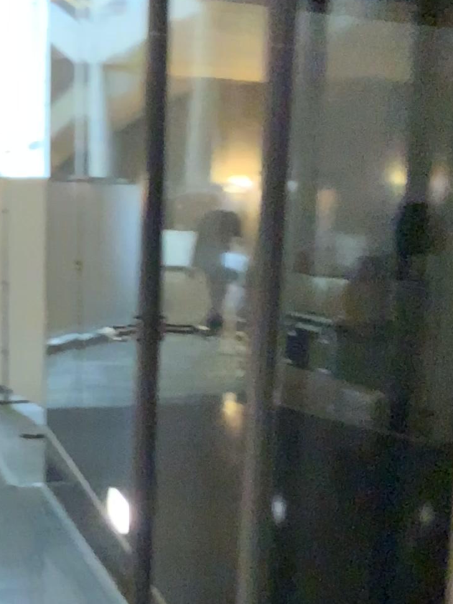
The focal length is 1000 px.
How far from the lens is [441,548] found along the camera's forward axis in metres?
1.56

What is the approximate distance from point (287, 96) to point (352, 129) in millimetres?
130

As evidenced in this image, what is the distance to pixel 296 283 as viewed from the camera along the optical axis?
70.1 inches

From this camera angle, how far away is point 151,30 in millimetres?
2467

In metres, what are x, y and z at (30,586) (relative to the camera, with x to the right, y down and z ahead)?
(-0.76, 1.10, 3.76)

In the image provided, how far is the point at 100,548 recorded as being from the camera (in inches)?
151

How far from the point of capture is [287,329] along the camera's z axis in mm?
1782

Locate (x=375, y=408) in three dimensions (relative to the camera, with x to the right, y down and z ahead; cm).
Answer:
(26, 19, 178)

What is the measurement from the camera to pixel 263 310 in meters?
1.84

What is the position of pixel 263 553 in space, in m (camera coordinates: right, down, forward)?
(0.07, 0.48, 1.90)

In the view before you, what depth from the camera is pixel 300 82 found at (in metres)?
1.74

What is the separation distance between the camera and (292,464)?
1785 millimetres

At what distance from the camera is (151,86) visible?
2.48 metres
